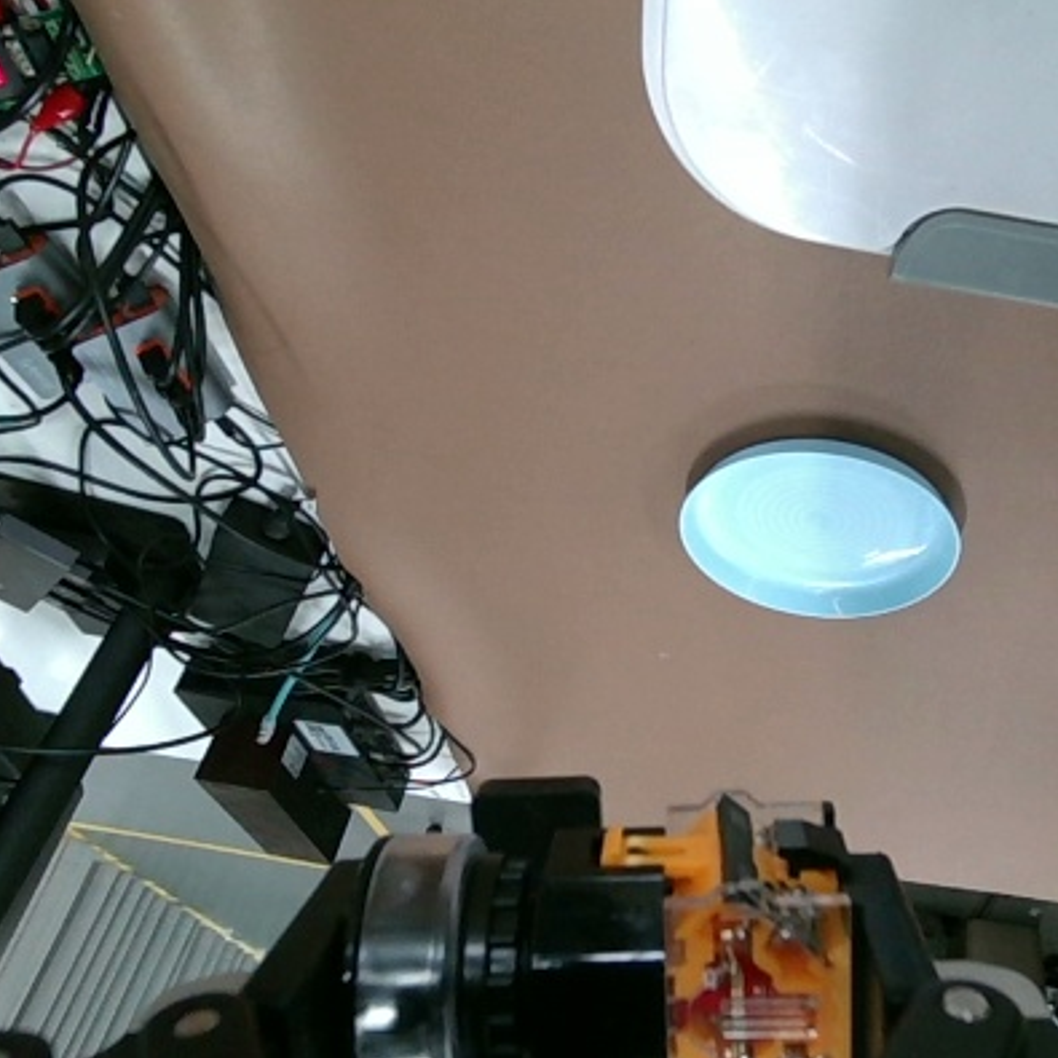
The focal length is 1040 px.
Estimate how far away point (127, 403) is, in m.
0.666
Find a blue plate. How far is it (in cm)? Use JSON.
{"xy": [807, 526], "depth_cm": 69.8}
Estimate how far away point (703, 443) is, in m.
0.659
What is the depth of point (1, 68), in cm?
50.7
